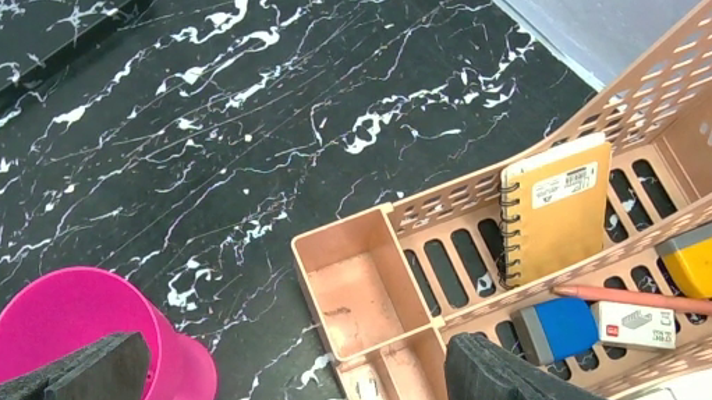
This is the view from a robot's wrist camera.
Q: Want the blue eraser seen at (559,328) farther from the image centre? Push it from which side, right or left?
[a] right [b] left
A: b
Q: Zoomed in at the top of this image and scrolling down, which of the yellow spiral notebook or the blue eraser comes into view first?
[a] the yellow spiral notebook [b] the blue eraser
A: a
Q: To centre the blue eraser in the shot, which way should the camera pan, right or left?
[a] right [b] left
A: a
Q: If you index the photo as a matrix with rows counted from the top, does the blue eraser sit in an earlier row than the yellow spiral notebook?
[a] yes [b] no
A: b
